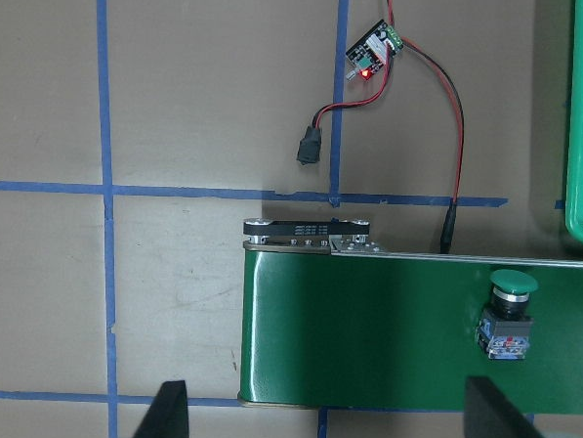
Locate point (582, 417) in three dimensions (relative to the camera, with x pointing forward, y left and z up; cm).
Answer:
(52.1, -33.7, -23.1)

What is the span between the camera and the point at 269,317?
1.371ft

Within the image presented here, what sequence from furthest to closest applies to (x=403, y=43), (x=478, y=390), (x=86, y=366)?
(x=86, y=366)
(x=403, y=43)
(x=478, y=390)

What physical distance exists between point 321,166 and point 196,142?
0.134 meters

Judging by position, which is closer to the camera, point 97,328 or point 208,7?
point 208,7

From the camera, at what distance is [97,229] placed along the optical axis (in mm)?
485

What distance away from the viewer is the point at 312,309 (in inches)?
16.42

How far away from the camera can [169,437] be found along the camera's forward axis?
0.404 feet

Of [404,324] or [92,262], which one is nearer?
[404,324]

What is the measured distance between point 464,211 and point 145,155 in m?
0.345

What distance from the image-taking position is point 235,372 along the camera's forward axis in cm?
50.9

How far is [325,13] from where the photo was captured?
17.96 inches

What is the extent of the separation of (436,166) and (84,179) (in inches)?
14.67

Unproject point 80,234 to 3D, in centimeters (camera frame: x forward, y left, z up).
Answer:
(48.6, 22.8, -1.6)

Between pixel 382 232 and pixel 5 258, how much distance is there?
1.348 feet

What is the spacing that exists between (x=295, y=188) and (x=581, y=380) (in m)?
0.337

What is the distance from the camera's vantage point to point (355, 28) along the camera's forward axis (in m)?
0.459

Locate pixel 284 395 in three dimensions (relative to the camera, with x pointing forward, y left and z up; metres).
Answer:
(0.427, 0.007, -0.167)

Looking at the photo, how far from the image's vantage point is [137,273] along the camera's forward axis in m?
0.493

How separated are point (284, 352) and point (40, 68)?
1.238ft

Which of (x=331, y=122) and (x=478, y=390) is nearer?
(x=478, y=390)

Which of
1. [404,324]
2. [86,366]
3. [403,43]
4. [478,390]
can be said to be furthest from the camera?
[86,366]

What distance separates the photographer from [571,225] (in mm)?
462
